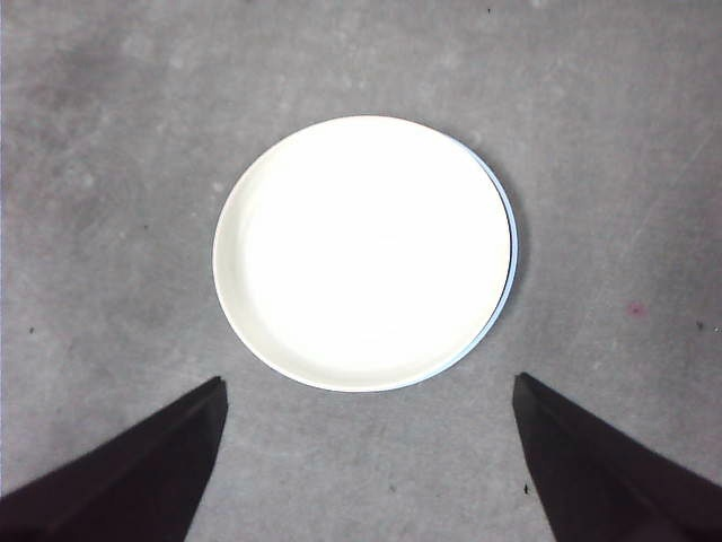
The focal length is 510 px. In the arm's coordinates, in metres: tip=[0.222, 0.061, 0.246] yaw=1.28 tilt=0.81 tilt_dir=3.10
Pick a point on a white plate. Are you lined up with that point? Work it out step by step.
White plate: pixel (361, 252)
Where the gripper would land, going straight down: (457, 453)
Offset right in the picture: about -0.061 m
Offset up in the picture: about 0.137 m
Picture right, in the arm's axes = (cos(yaw), sin(yaw)) = (cos(1.28), sin(1.28)) = (0.287, 0.958)
Picture up, in the arm's axes = (-sin(yaw), cos(yaw)) = (-0.958, 0.287)
Move = offset right * picture right + offset up * picture up = -0.061 * (0.287, 0.958) + 0.137 * (-0.958, 0.287) = (-0.149, -0.019) m
Target = tip + move = (0.222, 0.061) + (-0.149, -0.019) = (0.073, 0.042) m
Length of the move = sqrt((-0.149)^2 + (-0.019)^2) = 0.150 m
Lined up (within 0.02 m)? 0.150 >= 0.02, so no
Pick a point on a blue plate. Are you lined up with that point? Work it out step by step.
Blue plate: pixel (512, 254)
Where the gripper would land, going straight down: (457, 453)
Offset right in the picture: about 0.045 m
Offset up in the picture: about 0.121 m
Picture right, in the arm's axes = (cos(yaw), sin(yaw)) = (cos(1.28), sin(1.28)) = (0.287, 0.958)
Picture up, in the arm's axes = (-sin(yaw), cos(yaw)) = (-0.958, 0.287)
Move = offset right * picture right + offset up * picture up = 0.045 * (0.287, 0.958) + 0.121 * (-0.958, 0.287) = (-0.103, 0.078) m
Target = tip + move = (0.222, 0.061) + (-0.103, 0.078) = (0.119, 0.139) m
Length of the move = sqrt((-0.103)^2 + 0.078^2) = 0.129 m
Lined up (within 0.02 m)? 0.129 >= 0.02, so no
